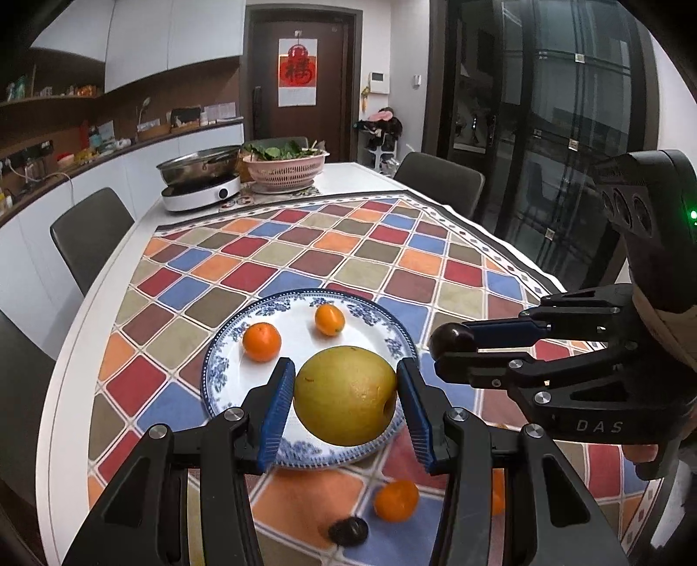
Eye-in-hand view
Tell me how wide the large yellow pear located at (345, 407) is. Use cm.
4.4
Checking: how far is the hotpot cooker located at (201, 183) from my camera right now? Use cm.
60.6
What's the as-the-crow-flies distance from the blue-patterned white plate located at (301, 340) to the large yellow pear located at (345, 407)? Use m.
0.198
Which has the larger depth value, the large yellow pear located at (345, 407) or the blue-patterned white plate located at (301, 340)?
blue-patterned white plate
